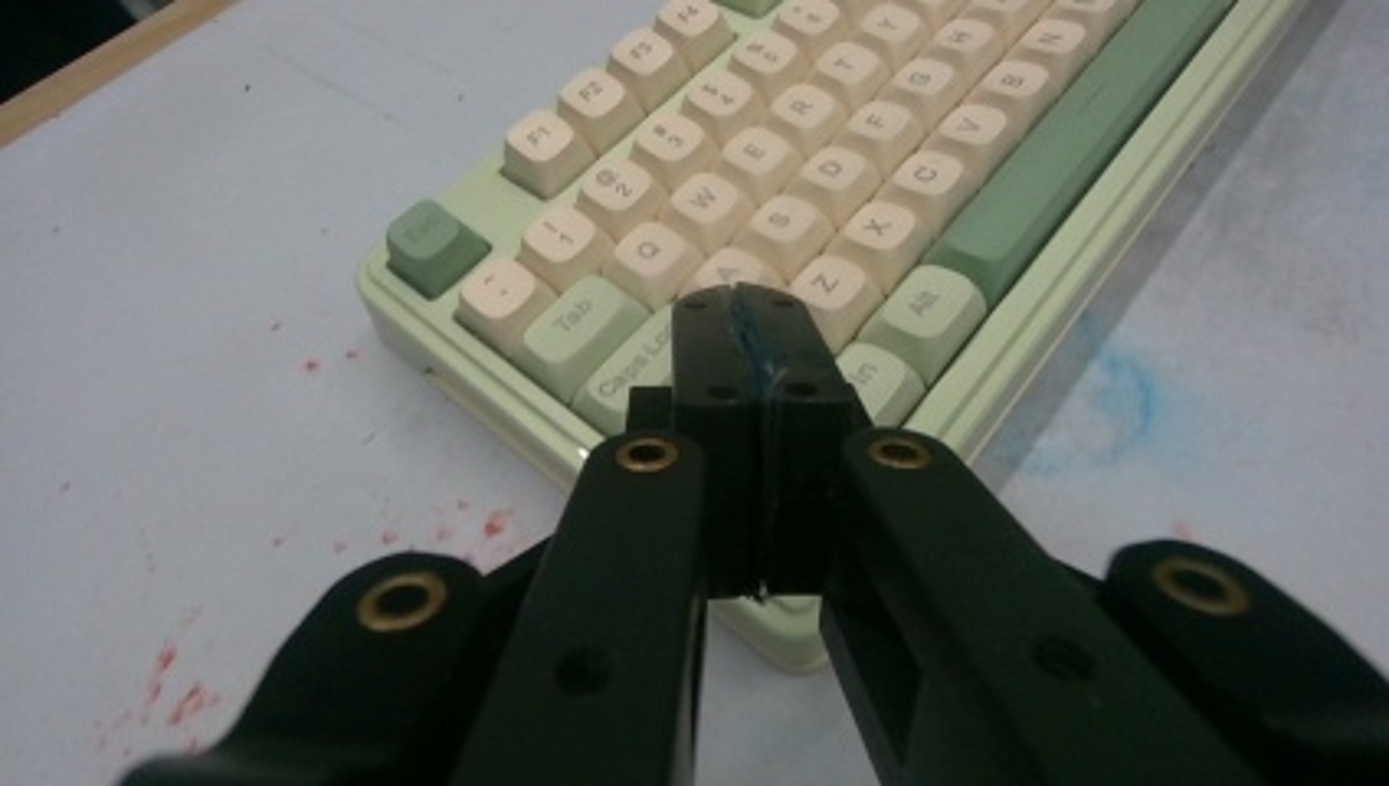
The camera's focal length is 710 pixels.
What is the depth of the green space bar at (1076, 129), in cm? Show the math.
Actual size ≈ 1.7 cm
Edge pixels: (1053, 110), (1110, 159)
Size in the image = √((1110 − 1053)² + (159 − 110)²) = 75 px
Distance from the camera = focal length × actual size ÷ size in the image = 710 × 1.7 ÷ 75 = 16.1 cm
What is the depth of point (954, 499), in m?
0.071
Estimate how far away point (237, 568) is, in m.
0.170
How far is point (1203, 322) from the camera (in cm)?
16.0
